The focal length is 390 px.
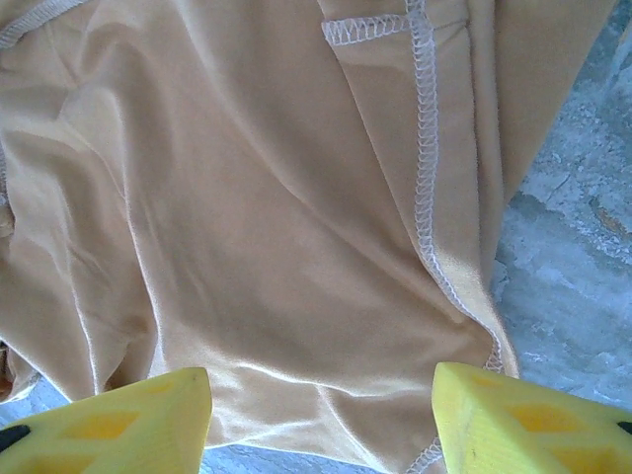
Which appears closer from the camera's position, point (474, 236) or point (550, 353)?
point (474, 236)

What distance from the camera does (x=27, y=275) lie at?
19.0 centimetres

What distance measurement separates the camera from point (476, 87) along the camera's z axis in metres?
0.116

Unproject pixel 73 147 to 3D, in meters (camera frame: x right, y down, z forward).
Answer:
(-0.109, -0.040, 0.171)

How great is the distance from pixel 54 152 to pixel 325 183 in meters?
0.129

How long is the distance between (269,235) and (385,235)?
0.141 ft

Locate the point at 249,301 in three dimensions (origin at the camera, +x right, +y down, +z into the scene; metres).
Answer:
(-0.026, 0.025, 0.148)

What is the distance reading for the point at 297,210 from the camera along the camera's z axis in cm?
13.8

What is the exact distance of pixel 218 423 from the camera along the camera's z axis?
17.0cm

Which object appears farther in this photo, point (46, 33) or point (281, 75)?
point (46, 33)

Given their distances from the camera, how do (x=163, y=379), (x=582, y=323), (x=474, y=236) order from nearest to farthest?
(x=163, y=379) → (x=474, y=236) → (x=582, y=323)

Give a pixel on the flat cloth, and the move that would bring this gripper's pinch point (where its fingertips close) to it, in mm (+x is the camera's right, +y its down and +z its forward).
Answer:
(277,238), offset (-16, -35, 50)

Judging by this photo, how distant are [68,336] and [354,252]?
0.150m

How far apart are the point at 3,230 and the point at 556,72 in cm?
24.6

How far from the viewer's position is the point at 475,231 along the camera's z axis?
0.383 ft

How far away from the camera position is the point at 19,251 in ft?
0.620

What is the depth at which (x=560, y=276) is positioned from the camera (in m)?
0.136

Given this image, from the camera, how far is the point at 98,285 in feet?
0.551
